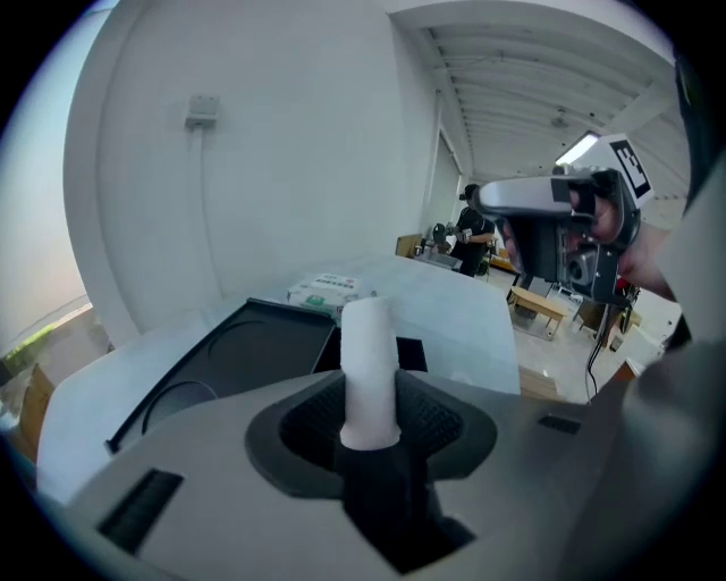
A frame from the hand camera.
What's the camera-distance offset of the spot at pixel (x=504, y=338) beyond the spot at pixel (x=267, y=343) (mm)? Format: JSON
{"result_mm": 131}

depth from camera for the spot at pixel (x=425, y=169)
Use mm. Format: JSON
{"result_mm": 1538}

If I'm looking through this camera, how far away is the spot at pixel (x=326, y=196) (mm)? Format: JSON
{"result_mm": 694}

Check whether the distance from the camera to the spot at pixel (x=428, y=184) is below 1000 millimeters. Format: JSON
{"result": false}

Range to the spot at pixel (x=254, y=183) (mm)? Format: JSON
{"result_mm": 437}

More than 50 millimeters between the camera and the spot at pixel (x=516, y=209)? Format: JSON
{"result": true}

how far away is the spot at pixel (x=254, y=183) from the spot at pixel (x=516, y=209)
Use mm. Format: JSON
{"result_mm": 638}

